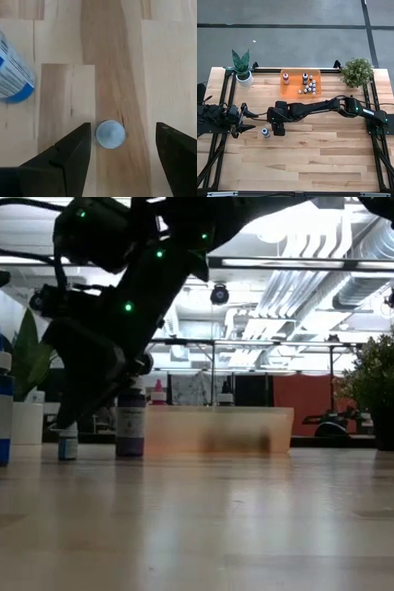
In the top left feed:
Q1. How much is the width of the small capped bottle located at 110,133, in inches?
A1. approximately 0.9 in

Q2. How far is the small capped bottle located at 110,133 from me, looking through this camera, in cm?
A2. approximately 13.5 cm

